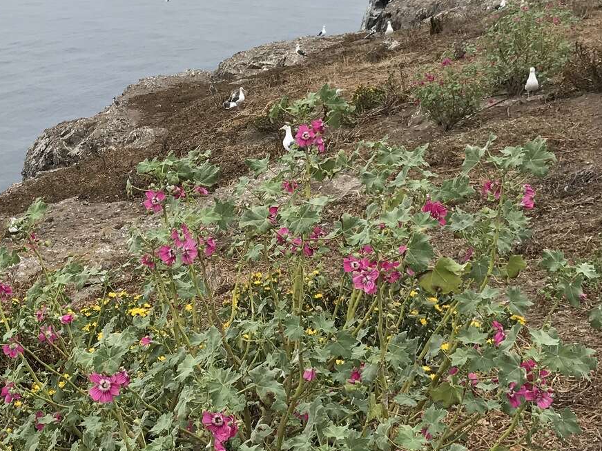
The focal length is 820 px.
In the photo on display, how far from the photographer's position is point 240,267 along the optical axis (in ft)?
11.4

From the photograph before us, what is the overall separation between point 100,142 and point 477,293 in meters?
19.0

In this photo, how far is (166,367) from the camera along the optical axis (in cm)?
325

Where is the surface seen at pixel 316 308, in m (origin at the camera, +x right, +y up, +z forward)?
(0.08, -0.50, 4.94)

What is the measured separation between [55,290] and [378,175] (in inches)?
59.2

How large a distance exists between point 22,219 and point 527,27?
36.9 feet

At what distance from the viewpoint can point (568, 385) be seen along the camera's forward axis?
5473 mm

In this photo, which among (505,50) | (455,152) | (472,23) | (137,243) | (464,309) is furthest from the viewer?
(472,23)

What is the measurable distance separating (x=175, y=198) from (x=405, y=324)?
2.43 m

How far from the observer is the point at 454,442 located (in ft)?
13.7

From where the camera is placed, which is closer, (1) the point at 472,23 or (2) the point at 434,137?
(2) the point at 434,137

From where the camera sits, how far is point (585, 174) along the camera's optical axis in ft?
30.9

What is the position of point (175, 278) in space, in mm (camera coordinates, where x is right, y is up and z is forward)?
(-614, -257, 3929)

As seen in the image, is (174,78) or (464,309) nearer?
(464,309)

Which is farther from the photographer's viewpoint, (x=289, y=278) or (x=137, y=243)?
(x=289, y=278)

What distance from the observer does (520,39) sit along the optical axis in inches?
535

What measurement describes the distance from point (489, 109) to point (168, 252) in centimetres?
1067

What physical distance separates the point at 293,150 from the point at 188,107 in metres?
18.2

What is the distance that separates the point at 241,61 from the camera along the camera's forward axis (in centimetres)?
2618

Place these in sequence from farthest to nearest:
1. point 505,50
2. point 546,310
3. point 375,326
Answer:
point 505,50
point 546,310
point 375,326

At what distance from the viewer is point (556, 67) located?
1327cm

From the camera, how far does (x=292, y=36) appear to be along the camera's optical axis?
7022cm

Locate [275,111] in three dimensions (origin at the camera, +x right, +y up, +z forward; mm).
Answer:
(-141, 592, 4280)
